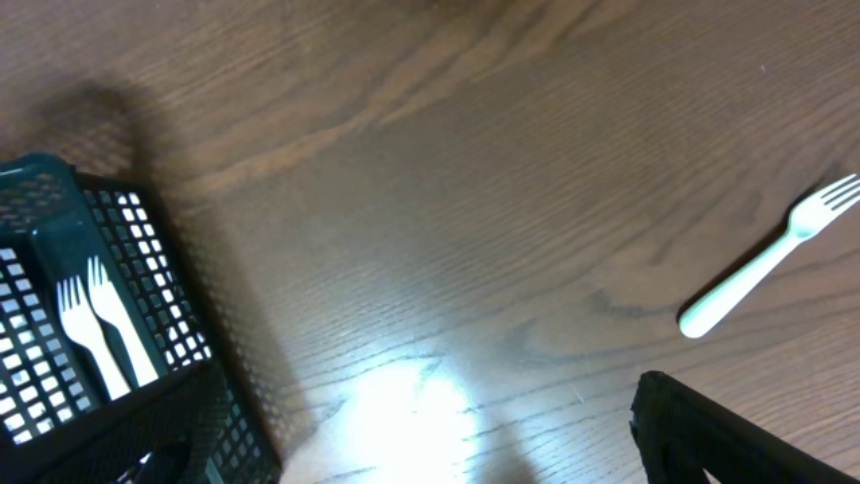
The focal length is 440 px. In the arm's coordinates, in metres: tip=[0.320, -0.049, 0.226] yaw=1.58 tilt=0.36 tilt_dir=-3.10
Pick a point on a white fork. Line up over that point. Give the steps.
White fork: at (109, 307)
Spot straight below the gripper: (431, 263)
Offset right in the image ≈ -0.246 m
Offset up in the image ≈ -0.034 m
Image right, in the arm's axes = (cos(yaw), sin(yaw)) = (cos(1.58), sin(1.58)) = (-0.009, 1.000)
Image up, in the arm's axes = (-sin(yaw), cos(yaw)) = (-1.000, -0.009)
Move = offset right * image right + offset up * image up = -0.246 * (-0.009, 1.000) + (-0.034) * (-1.000, -0.009) = (0.036, -0.246) m
Goal = tip + move = (0.320, -0.049) + (0.036, -0.246) = (0.356, -0.295) m
Distance to move = sqrt(0.036^2 + (-0.246)^2) = 0.249 m
Already lined up (within 0.02 m)? 0.249 >= 0.02, so no
